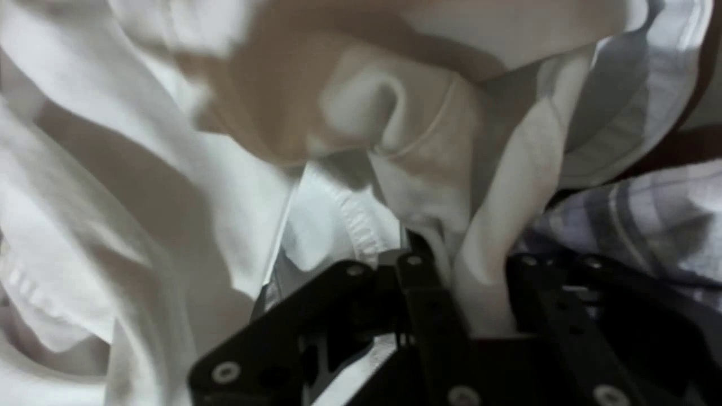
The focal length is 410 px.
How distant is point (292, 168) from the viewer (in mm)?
145

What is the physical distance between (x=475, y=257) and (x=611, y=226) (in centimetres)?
4.5

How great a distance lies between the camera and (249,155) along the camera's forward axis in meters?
0.141

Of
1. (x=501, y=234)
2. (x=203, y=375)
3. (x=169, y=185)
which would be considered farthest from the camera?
(x=169, y=185)

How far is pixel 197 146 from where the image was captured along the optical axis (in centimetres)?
13.7

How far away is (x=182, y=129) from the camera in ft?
0.440

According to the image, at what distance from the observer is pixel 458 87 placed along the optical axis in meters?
0.133

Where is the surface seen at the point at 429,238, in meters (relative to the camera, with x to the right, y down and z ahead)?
(0.022, 0.011, 0.136)

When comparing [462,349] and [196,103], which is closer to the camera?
[462,349]

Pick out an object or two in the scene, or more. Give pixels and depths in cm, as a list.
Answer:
- white garment [158,186]: 13.6 cm
- plaid cloth [643,225]: 11.9 cm

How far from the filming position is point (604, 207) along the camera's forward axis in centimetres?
12.5

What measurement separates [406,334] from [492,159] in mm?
67

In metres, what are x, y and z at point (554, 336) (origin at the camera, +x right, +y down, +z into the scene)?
(0.040, 0.028, 0.088)

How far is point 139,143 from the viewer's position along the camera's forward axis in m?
0.134

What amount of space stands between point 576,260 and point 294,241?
0.096 meters

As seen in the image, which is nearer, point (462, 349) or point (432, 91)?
point (462, 349)

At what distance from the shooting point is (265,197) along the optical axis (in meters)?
0.147

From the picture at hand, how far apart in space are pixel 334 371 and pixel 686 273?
0.103 meters
